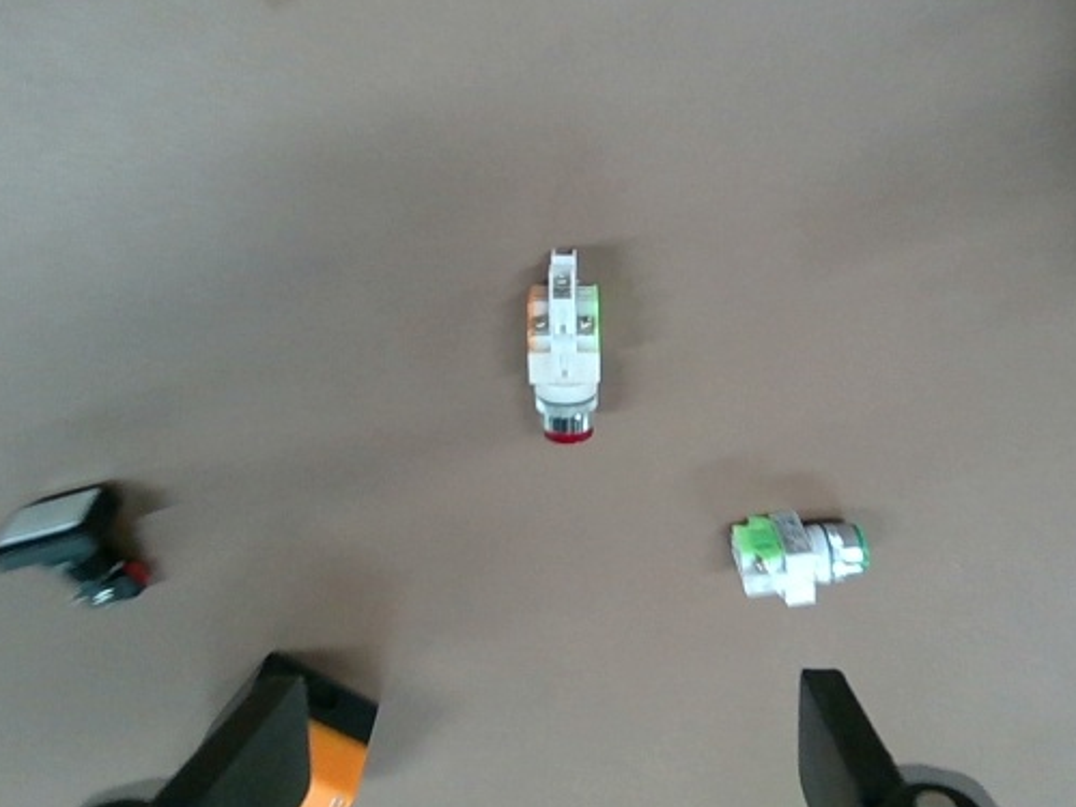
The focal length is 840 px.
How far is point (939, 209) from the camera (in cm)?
36.2
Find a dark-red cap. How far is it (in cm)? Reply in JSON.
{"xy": [569, 437], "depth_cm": 37.2}
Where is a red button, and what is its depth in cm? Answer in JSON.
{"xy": [567, 369], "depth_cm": 35.3}
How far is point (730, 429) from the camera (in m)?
0.41
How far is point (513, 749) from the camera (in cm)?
49.5
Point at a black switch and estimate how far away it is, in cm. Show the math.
Pixel: (63, 536)
Endpoints: (43, 500), (84, 602)
Apparent size = sqrt((84 - 43)^2 + (602 - 500)^2) = 110 px
True size: about 5.4 cm
Distance from the camera = focal length * true size / apparent size = 840 * 5.4 / 110 = 41.2 cm
